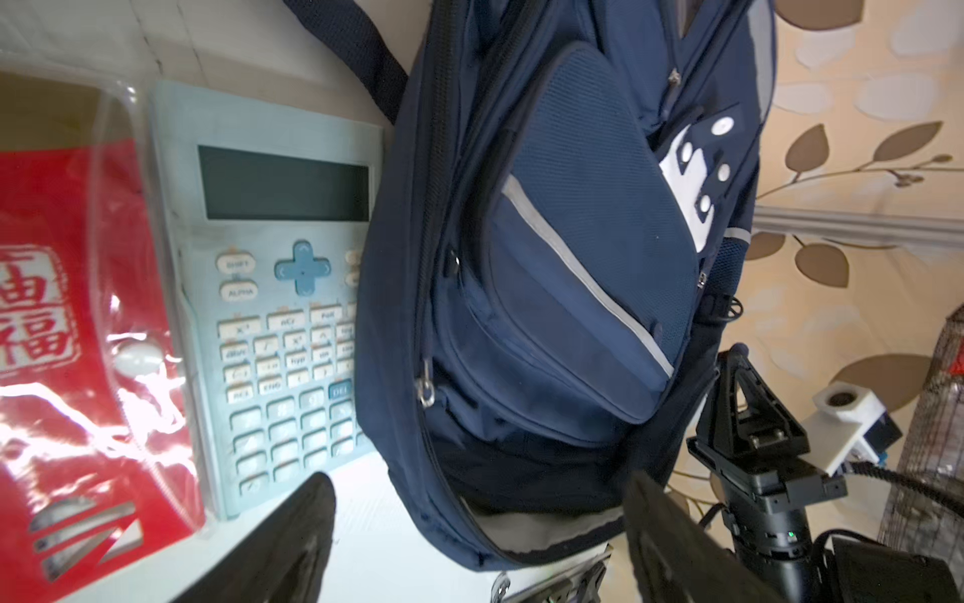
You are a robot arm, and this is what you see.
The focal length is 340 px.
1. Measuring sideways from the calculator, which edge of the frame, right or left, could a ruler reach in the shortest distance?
left
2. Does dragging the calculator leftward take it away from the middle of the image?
yes
